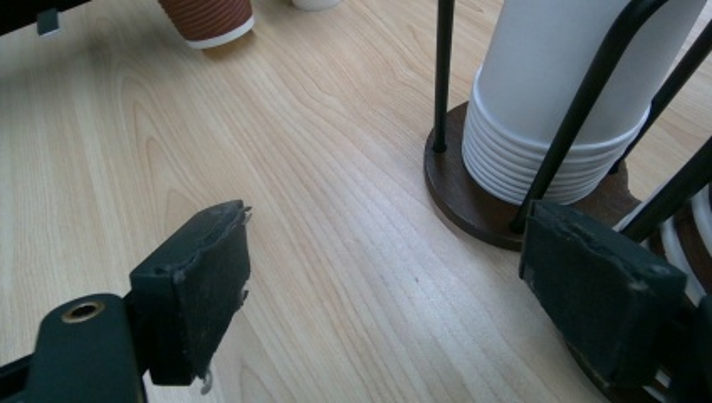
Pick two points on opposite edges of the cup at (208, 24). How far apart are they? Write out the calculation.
Real size ≈ 6.1 cm
Edge pixels: (173, 24), (252, 24)
Size in pixels = 252 − 173 = 79 px
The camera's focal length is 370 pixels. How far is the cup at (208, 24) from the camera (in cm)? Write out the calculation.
Distance from the camera = focal length × real size / size in pixels = 370 × 6.1 / 79 = 28.6 cm
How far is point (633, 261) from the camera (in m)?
0.065
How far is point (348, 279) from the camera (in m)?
0.191
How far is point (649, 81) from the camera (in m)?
0.130
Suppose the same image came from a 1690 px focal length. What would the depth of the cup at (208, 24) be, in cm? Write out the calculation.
Distance from the camera = focal length × real size / size in pixels = 1690 × 6.1 / 79 = 130.5 cm
